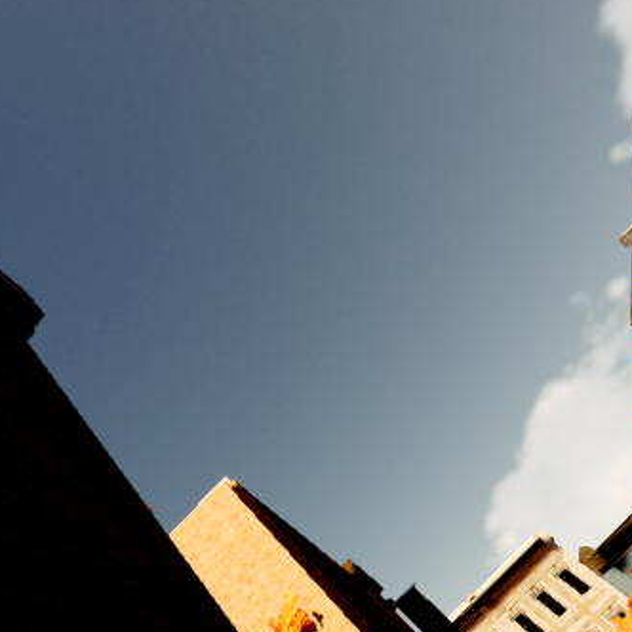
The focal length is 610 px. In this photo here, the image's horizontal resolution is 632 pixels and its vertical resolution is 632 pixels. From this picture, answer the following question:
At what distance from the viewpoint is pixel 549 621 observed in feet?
103

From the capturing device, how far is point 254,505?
38.9 ft

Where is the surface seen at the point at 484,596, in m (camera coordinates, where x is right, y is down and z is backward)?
(8.93, 15.13, -32.70)

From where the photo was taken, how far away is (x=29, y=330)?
5701 mm

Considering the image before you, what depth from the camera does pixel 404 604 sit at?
16.7 metres

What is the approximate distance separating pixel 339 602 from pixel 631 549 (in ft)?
89.9

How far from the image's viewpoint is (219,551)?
37.0 ft

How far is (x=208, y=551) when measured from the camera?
11.4 m

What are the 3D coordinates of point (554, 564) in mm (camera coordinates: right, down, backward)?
(12357, 13237, -33091)

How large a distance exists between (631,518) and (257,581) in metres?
28.0

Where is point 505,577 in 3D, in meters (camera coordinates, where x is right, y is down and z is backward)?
(10.00, 14.14, -33.07)

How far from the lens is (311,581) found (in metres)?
10.3

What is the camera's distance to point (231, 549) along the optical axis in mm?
11210

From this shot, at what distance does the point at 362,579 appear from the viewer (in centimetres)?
1733
